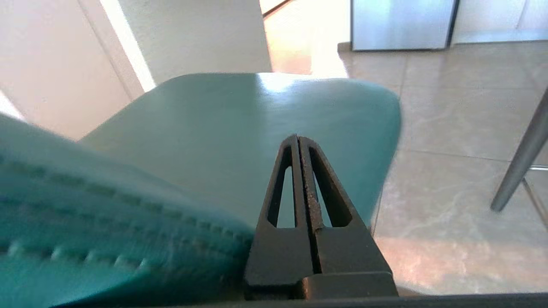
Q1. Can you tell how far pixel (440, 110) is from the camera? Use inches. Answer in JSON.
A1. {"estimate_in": 52.7}

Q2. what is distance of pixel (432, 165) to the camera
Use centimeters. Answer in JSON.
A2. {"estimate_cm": 106.6}

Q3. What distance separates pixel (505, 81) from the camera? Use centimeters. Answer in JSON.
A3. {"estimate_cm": 145.6}

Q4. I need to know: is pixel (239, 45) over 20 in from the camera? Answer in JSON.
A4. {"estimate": true}

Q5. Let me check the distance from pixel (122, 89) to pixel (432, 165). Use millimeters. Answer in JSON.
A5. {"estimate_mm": 1731}

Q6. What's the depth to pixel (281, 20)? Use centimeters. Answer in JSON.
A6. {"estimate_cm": 303.8}

